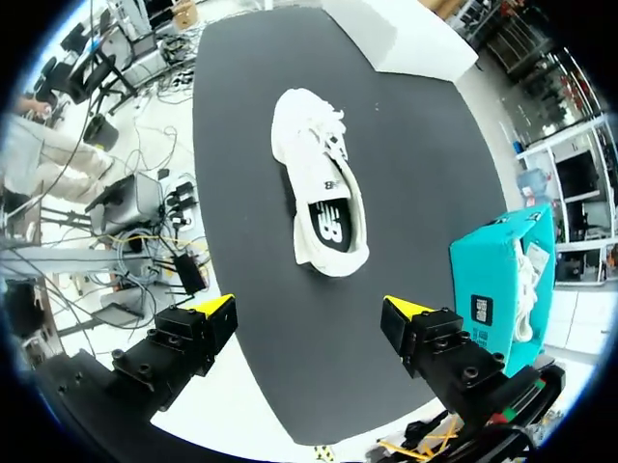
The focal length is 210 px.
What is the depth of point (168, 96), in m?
1.047
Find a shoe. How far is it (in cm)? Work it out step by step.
Pixel: (307, 130)
Edge pixels: (292, 188), (352, 175)
Apparent size = √((352 − 292)² + (188 − 175)²) = 61 px
Actual size ≈ 7.3 cm
Distance from the camera = focal length × actual size ÷ apparent size = 210 × 7.3 ÷ 61 = 25.1 cm
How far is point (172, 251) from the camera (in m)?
0.861
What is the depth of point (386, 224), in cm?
32.0
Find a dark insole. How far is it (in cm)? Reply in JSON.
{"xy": [331, 221], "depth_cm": 27.4}
